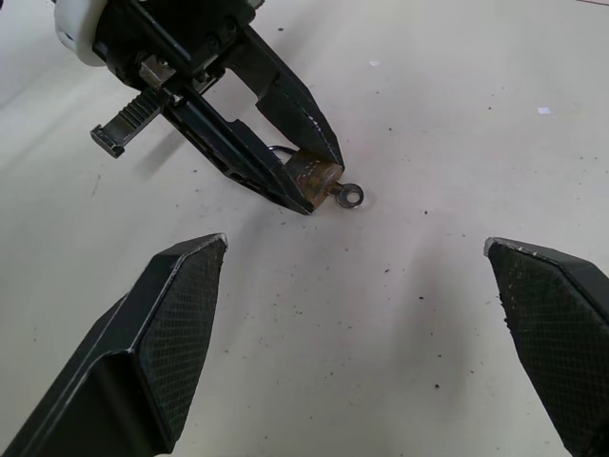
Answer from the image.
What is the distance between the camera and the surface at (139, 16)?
0.118 metres.

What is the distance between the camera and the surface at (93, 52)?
0.130 metres.

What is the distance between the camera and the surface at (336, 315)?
0.137 metres.

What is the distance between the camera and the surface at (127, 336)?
0.061 metres.

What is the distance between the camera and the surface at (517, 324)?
0.087 metres.

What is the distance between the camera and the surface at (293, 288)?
0.144 metres.

